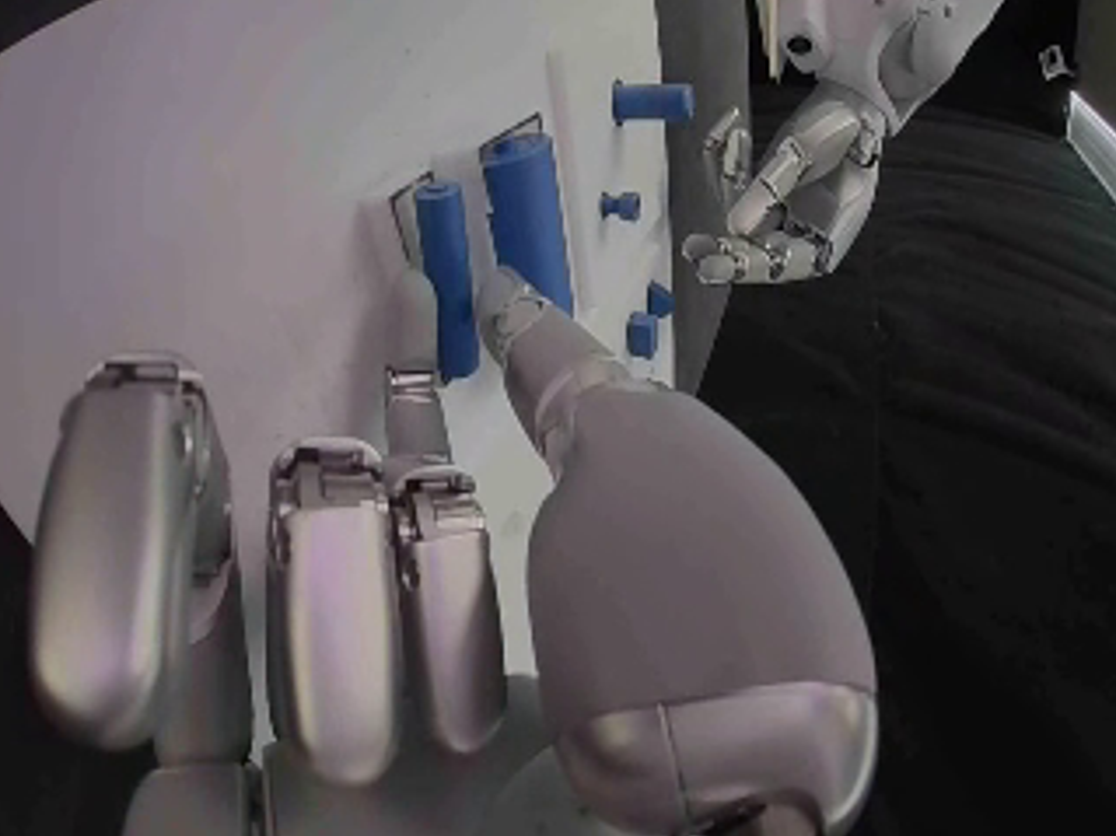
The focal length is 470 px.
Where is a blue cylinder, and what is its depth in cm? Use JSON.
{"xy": [530, 236], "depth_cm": 15.6}
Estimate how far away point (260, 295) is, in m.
0.113
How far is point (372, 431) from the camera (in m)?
0.151
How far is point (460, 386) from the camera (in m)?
0.183
